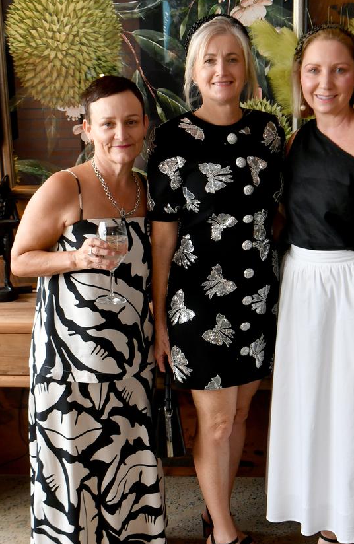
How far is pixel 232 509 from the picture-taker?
2683mm

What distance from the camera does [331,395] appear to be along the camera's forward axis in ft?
6.64

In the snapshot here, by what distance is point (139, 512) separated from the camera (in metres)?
2.14

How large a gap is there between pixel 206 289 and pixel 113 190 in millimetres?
418

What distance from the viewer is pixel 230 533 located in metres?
2.23

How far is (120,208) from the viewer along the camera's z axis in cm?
195

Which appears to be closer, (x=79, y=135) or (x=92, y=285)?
(x=92, y=285)

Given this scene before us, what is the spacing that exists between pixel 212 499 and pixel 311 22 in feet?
6.06

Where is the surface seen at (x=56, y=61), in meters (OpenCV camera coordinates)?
(-0.49, -0.86, 2.63)

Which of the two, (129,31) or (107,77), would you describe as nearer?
(107,77)

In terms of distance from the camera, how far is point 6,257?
8.72ft

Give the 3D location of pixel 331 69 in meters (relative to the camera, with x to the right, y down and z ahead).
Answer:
(0.46, -0.61, 1.91)

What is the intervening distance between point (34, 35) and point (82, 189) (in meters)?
1.05

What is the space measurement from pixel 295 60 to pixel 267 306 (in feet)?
2.60

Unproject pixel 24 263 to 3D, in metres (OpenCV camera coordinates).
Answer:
(-0.45, -0.03, 1.89)

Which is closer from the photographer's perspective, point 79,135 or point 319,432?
point 319,432

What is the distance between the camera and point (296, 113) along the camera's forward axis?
6.89ft

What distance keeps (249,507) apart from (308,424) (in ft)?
2.78

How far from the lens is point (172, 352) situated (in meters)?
2.06

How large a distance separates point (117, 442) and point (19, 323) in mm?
647

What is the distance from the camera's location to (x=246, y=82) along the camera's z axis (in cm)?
207
